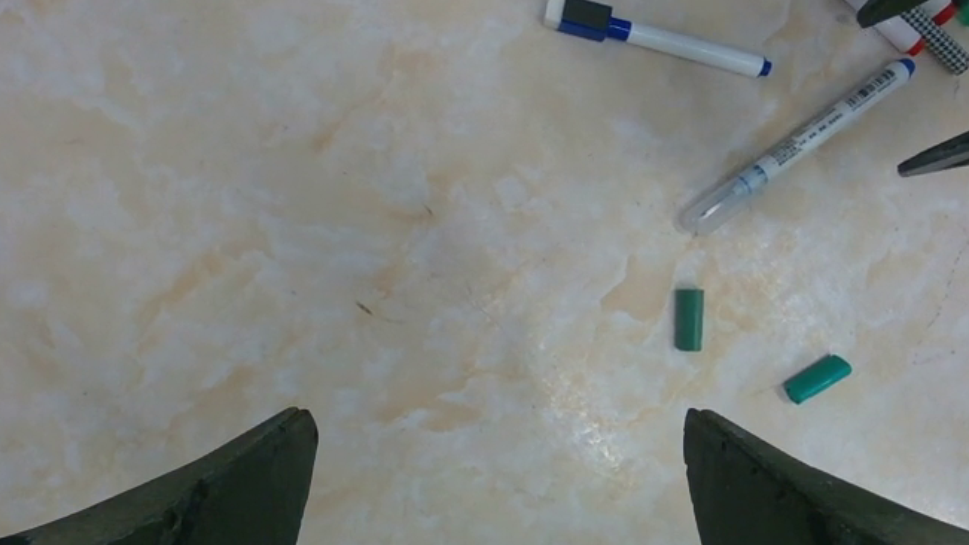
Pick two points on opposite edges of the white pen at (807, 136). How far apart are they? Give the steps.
Real span ≈ 13.6 cm
Edges: (685, 231), (908, 58)
Apparent span = √((908 - 685)² + (231 - 58)²) = 282 px
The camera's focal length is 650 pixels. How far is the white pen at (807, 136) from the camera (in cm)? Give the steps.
Distance from the camera = focal length · real span / apparent span = 650 · 13.6 / 282 = 31.3 cm
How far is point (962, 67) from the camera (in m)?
0.31
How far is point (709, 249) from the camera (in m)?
0.32
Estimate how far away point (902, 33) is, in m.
0.31
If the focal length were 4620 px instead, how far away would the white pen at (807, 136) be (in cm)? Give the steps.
Distance from the camera = focal length · real span / apparent span = 4620 · 13.6 / 282 = 222.8 cm
